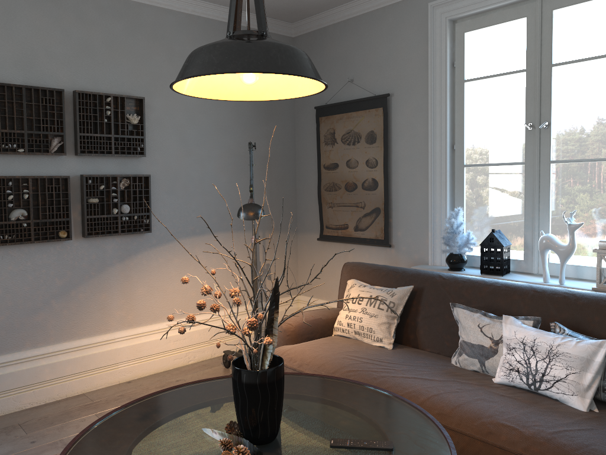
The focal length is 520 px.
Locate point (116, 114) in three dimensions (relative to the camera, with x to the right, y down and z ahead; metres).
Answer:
(-1.27, -0.75, 3.58)

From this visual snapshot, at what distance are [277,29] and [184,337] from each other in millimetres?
2658

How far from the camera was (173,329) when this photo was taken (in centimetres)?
395

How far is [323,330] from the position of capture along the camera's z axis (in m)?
3.24

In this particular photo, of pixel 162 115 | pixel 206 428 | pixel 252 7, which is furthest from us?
pixel 252 7

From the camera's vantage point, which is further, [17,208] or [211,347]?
[211,347]

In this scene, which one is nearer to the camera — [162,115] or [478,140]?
[478,140]

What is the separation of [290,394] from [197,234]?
214 cm

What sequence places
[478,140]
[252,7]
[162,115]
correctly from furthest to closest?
1. [252,7]
2. [162,115]
3. [478,140]

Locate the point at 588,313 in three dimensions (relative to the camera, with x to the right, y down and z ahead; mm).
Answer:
(1290, 405, 2372)

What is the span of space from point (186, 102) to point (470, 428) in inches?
117

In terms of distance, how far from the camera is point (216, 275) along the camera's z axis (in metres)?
4.20

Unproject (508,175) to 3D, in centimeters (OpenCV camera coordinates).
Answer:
(129, -31, 330)

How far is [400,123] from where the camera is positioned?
3831 mm

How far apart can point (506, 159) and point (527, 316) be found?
1.14 m

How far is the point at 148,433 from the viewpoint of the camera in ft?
6.09

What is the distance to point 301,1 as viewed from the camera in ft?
13.1

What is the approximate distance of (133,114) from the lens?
3664mm

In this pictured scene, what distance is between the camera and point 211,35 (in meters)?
4.08

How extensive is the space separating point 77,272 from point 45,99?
112 cm

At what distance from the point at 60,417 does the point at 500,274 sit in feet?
9.10

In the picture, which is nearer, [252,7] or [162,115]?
[162,115]

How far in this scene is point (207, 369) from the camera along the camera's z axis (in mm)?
3904
